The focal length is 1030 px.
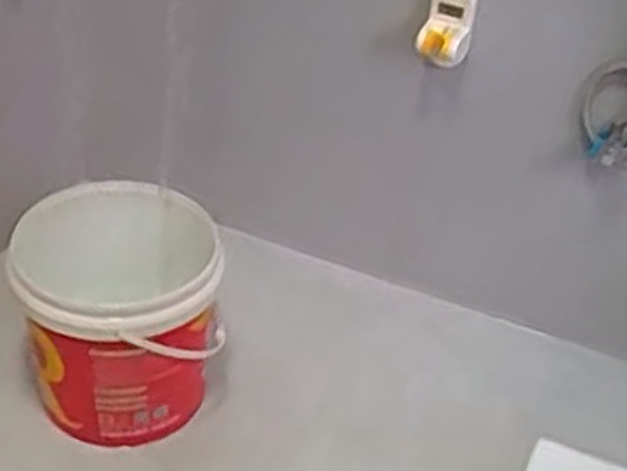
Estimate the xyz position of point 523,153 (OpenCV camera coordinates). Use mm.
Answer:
(303, -118, 1487)

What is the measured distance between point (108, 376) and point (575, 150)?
0.712 metres

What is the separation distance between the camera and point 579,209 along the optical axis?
152.0 cm

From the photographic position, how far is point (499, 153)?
59.46 inches

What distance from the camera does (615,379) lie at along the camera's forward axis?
1.597 metres

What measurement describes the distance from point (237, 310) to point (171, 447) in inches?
20.85

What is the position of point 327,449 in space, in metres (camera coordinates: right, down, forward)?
(0.020, 0.312, 1.491)

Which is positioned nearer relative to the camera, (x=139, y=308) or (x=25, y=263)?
(x=139, y=308)

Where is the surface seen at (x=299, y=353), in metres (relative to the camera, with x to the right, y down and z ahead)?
(-0.025, 0.210, 1.824)

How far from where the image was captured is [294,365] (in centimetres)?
175.2

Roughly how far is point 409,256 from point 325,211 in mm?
162

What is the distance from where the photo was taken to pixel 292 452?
1461 mm

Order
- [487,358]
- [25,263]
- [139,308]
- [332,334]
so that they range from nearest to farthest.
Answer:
[139,308]
[25,263]
[487,358]
[332,334]

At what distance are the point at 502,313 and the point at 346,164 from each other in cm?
36.2

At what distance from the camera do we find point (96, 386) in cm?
132.1

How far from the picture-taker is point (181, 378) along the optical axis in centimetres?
136.1

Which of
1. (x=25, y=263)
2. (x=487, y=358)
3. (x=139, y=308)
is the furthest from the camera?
(x=487, y=358)

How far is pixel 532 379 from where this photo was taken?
1.605 metres

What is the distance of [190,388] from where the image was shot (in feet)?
4.537

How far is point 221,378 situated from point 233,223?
1.166 feet

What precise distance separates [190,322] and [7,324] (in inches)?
12.62

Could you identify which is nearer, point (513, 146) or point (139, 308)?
point (139, 308)
